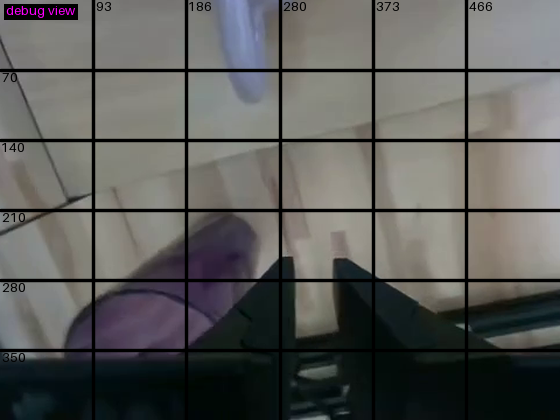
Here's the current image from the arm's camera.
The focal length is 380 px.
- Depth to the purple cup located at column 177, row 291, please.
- The purple cup located at column 177, row 291 sits 17.6 cm from the camera.
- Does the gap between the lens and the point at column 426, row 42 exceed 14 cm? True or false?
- true
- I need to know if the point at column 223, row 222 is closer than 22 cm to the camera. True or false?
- false
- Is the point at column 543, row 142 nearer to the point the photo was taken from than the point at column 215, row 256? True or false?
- false
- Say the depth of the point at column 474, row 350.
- The z-distance from the camera to the point at column 474, row 350 is 6.0 cm.
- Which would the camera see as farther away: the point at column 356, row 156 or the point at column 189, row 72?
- Of the point at column 356, row 156 and the point at column 189, row 72, the one farther from the camera is the point at column 356, row 156.
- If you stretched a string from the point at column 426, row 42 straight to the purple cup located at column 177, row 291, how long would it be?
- Measured in 3D, the distance from the point at column 426, row 42 to the purple cup located at column 177, row 291 is 20.4 cm.
